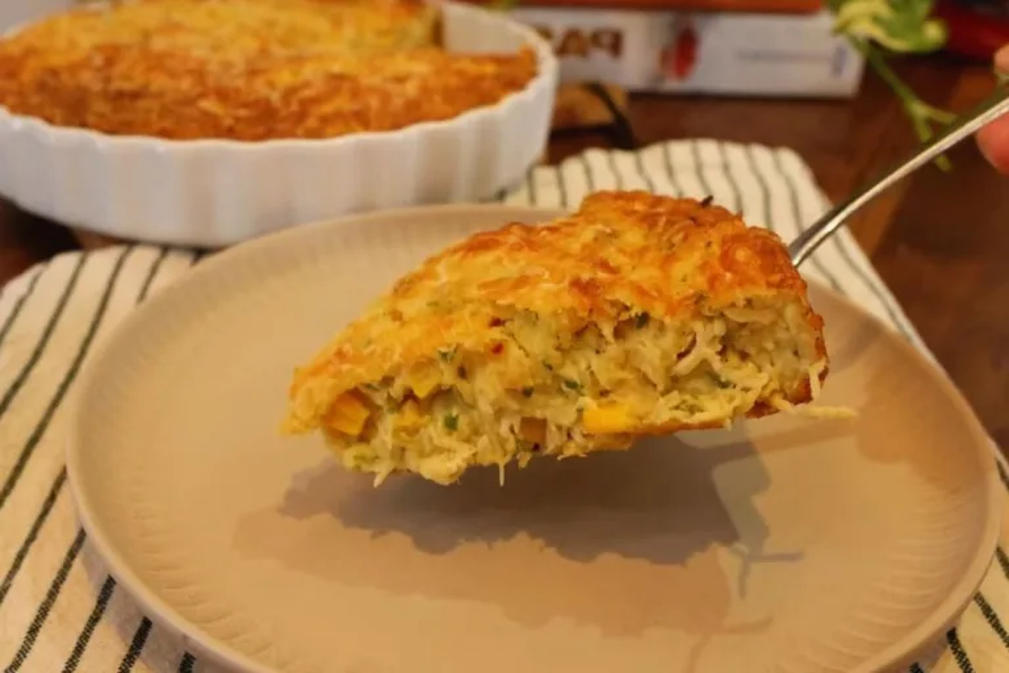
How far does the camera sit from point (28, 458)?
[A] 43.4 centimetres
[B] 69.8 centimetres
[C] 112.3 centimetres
A
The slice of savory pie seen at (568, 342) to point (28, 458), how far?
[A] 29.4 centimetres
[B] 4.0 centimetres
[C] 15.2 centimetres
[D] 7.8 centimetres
C
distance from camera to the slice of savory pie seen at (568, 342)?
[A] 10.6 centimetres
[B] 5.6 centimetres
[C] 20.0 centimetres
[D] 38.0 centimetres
D
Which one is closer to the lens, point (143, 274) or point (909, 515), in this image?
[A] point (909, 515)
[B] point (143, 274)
A
